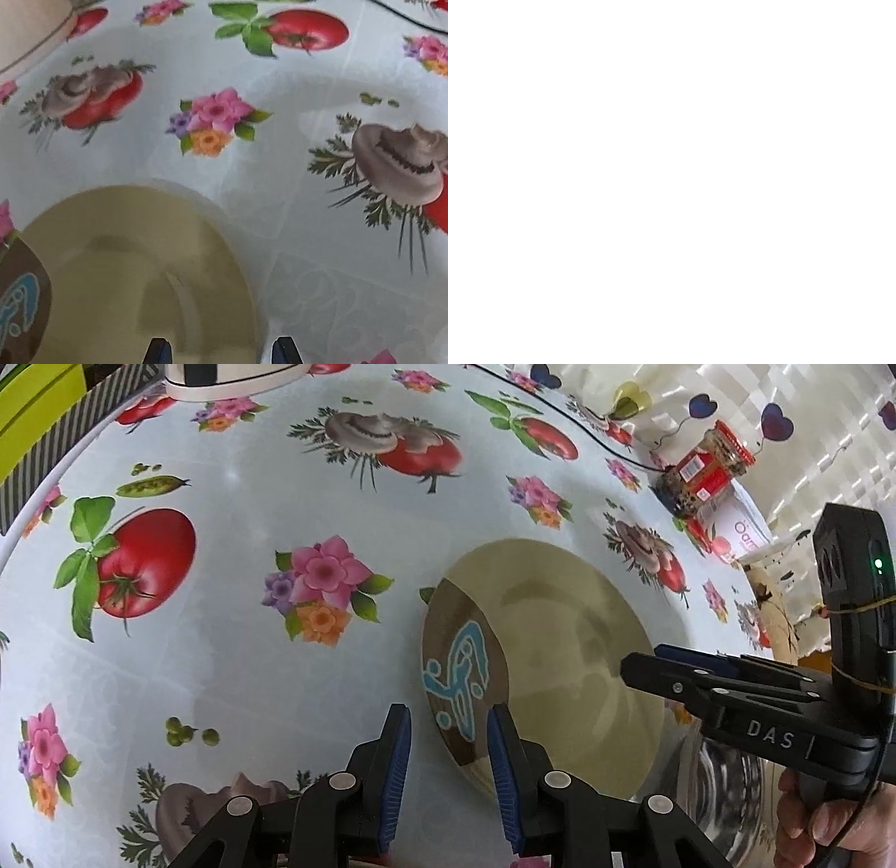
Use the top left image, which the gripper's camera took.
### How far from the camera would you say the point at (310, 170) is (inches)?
Somewhere near 6.8 inches.

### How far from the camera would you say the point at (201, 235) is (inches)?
Somewhere near 5.4 inches.

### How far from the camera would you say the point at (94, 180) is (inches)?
Somewhere near 7.8 inches.

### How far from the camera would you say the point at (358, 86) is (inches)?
Somewhere near 8.0 inches.

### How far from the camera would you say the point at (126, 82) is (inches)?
Somewhere near 9.6 inches.

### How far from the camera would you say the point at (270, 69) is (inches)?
Somewhere near 8.8 inches.

